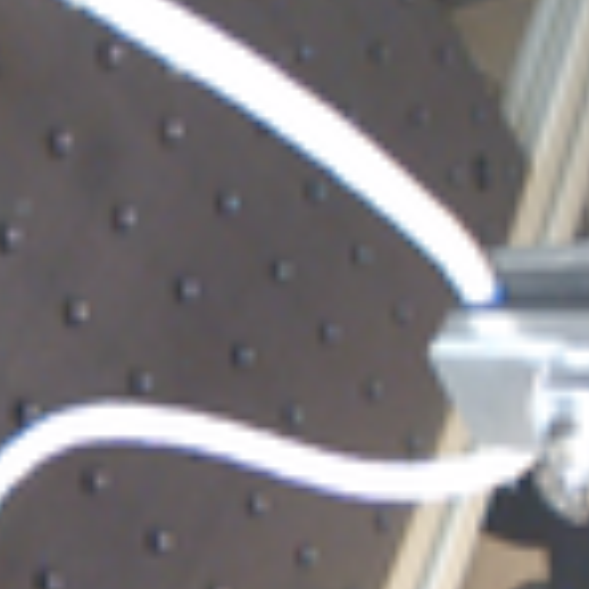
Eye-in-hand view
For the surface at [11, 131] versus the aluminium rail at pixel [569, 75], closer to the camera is the surface at [11, 131].
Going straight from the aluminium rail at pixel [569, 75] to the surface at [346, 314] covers seven inches.
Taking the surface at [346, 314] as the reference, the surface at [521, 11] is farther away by twenty-five inches.
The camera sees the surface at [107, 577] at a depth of nine inches.
